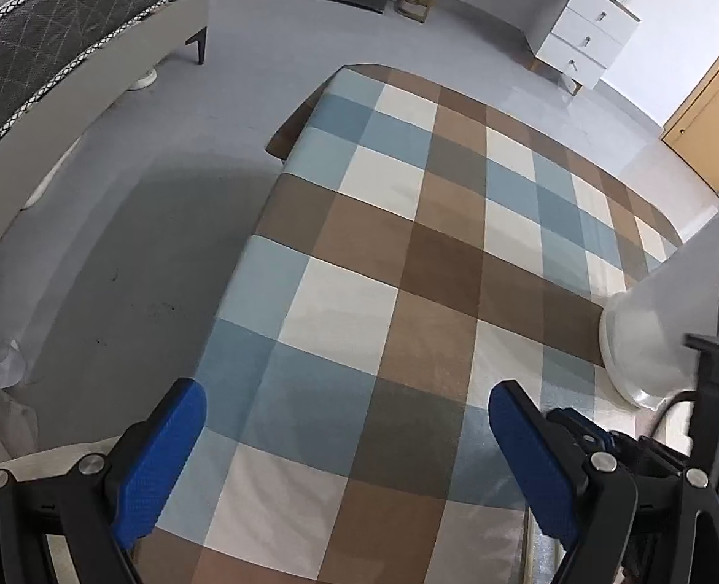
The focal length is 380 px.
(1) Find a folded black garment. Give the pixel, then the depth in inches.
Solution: I'd need a view that shows the folded black garment, and this one doesn't.
(2) Distance of the surface at (357, 232) from the lens?
Solution: Depth: 10.4 in.
(3) At which pixel can you see a white dresser, and how far away, in inches?
Solution: (580, 8), 40.3 in
(4) At what distance from the camera does the surface at (267, 18) appear?
Solution: The depth is 40.9 in.
